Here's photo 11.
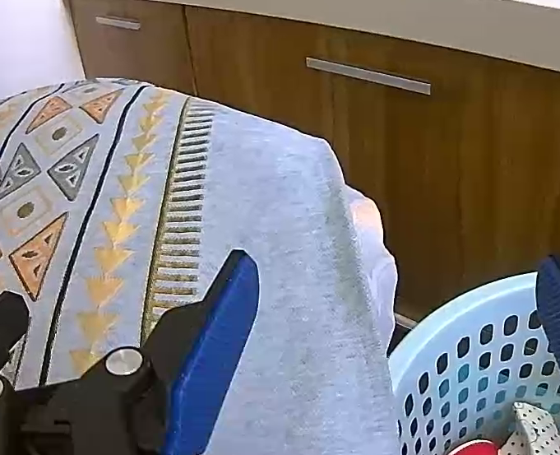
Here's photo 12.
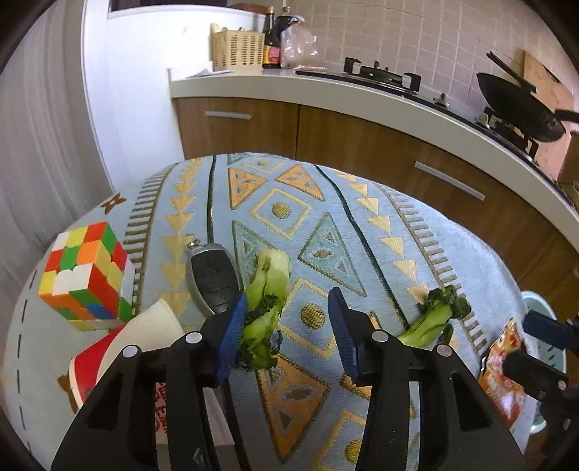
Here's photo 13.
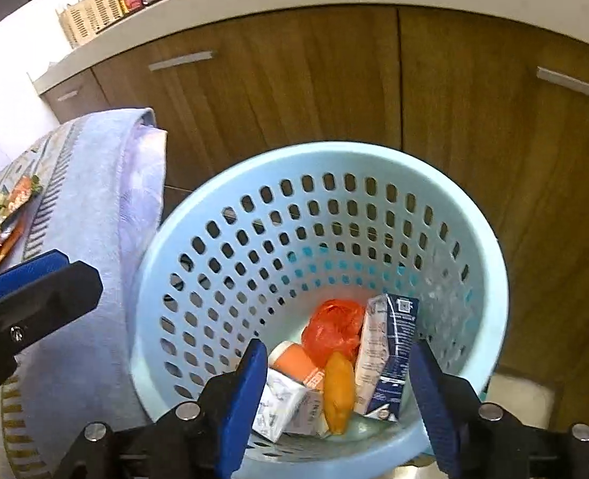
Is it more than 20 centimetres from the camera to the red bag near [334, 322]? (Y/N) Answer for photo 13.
Y
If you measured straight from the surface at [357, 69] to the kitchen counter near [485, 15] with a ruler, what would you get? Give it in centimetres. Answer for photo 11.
14.9 centimetres
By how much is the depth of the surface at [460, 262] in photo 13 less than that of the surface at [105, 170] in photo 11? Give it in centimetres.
17.6 centimetres
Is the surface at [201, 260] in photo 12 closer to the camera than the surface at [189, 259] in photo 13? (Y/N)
Y
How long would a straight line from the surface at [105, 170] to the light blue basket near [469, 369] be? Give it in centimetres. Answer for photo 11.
31.9 centimetres
